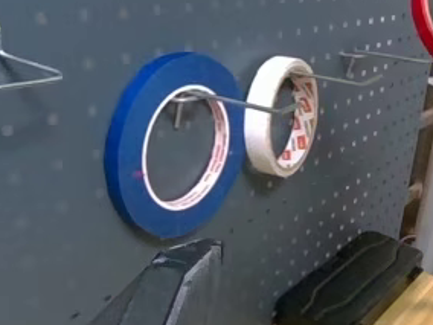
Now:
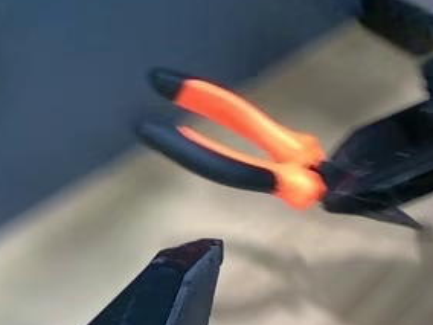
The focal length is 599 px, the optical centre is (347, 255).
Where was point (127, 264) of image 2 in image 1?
out of view
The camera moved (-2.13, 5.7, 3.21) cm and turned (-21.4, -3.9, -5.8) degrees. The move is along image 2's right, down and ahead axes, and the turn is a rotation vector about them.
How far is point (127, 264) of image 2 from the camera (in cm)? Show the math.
Match in image 1: out of view, so can't triangulate
Depth by eye ≈ 36.8 cm
